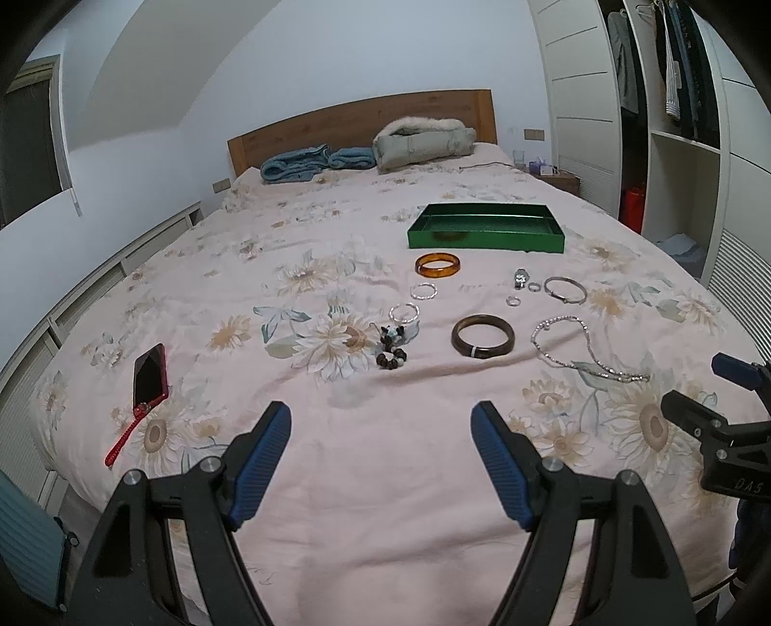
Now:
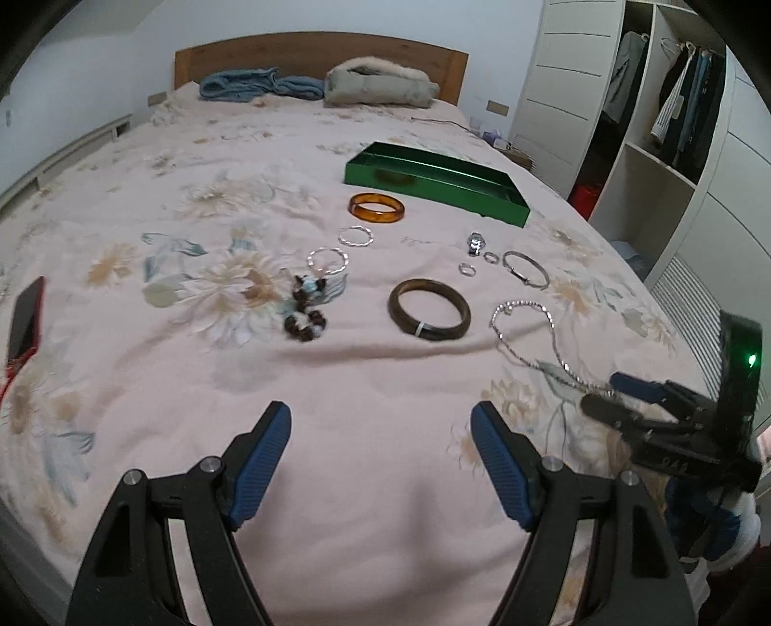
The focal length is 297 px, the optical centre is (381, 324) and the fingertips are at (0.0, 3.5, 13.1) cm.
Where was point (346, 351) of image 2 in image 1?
[421, 372]
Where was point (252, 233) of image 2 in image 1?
[343, 300]
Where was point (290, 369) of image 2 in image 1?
[383, 389]
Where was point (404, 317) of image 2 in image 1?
[463, 344]
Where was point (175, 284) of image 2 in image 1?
[291, 342]
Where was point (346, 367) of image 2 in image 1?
[421, 383]
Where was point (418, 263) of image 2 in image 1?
[473, 303]
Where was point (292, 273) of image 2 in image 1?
[379, 325]
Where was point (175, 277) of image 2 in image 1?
[290, 337]
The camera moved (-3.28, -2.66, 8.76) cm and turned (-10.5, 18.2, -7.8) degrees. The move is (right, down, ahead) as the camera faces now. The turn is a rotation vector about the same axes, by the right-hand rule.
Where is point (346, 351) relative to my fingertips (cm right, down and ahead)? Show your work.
Same point in image 1: (421, 372)
Lens distortion: small
With the camera's turn undone = (421, 372) rotated by (10.5, -18.2, 7.8) degrees = (323, 316)
Shift in y = 316 − 351 = -35 px
Pixels from centre = 316 − 324 = -8 px
Depth = (focal length × move down − pixels from centre × move ahead) / shift = (297 × (-2.66) − (-8) × 8.76) / (-35) = (-790.02 − (-70.08)) / (-35) = -719.94 / (-35) = 20.6 cm
Right of the camera = (x − centre x) × depth / focal length = (346 − 381) × 20.6 / 297 = -2.4 cm
Down from the camera = (y − centre y) × depth / focal length = (351 − 324) × 20.6 / 297 = 1.9 cm
Offset = (right, down, depth) − fingertips = (-2.4, 1.9, 20.6) − (0.0, 3.5, 13.1) = (-2.4, -1.6, 7.5) cm
Between the fingers? no
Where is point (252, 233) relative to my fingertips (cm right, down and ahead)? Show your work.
Same point in image 1: (343, 300)
Lens distortion: too large to triangulate
Estimated depth ≈ 29.9 cm
Right of the camera ≈ -14.5 cm
Down from the camera ≈ -10.2 cm
Offset = (right, down, depth) − fingertips = (-14.5, -10.2, 29.9) − (0.0, 3.5, 13.1) = (-14.5, -13.7, 16.8) cm
Between the fingers? no
